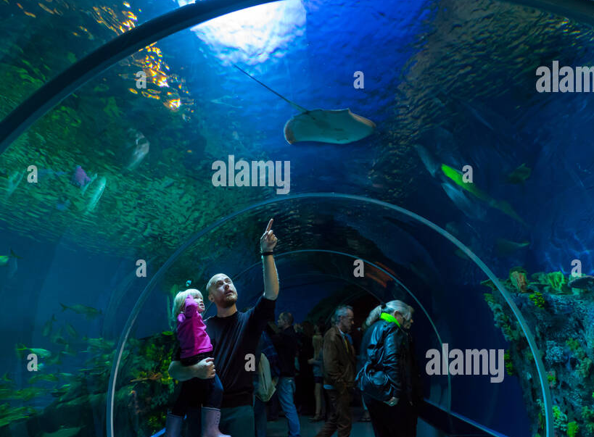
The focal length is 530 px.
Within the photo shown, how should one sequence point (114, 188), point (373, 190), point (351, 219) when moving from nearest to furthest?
point (114, 188), point (373, 190), point (351, 219)

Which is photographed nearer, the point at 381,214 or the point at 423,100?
the point at 423,100

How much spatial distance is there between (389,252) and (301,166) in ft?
15.4

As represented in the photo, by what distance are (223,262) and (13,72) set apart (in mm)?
7265

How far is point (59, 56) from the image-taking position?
4457 mm

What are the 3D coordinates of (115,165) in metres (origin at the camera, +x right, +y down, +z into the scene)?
(-2.31, -0.68, 6.52)

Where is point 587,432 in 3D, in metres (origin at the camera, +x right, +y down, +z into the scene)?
(3.46, 2.57, 6.73)

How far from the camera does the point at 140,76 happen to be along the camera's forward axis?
17.2 feet

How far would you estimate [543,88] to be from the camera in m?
5.39

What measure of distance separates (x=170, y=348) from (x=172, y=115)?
18.2 feet

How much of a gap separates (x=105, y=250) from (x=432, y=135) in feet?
15.7

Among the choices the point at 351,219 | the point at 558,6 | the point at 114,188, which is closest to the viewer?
the point at 558,6

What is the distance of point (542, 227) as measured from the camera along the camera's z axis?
687 centimetres

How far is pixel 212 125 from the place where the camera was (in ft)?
21.6

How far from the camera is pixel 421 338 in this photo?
44.1ft

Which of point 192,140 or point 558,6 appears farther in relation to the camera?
point 192,140

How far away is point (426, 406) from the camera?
11.8m

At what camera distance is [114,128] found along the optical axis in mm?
5895

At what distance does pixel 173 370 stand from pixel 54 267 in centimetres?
358

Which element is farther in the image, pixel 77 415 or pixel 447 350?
pixel 447 350

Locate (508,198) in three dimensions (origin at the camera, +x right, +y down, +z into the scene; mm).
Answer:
(2659, -253, 6932)

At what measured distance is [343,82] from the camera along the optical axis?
5.99 m

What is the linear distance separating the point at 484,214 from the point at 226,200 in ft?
13.0
